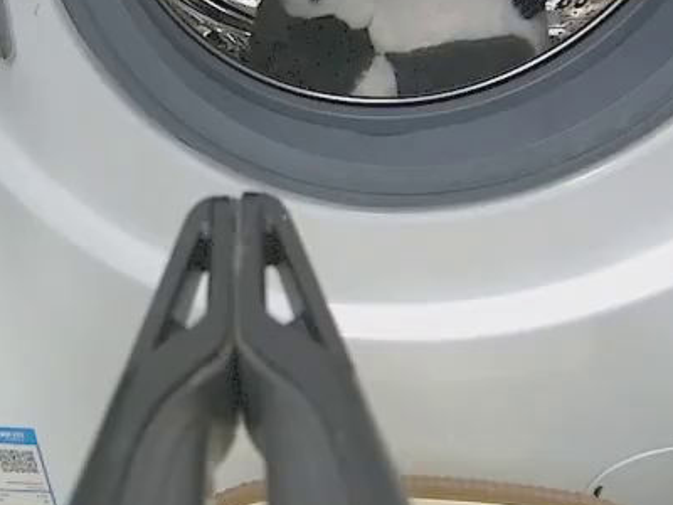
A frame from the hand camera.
depth of pixel (4, 86)
Tell me briefly.
The depth is 38.6 centimeters.
depth of pixel (365, 209)
Tell me briefly.
The depth is 44.4 centimeters.
depth of pixel (628, 244)
Tell me briefly.
The depth is 45.8 centimeters.
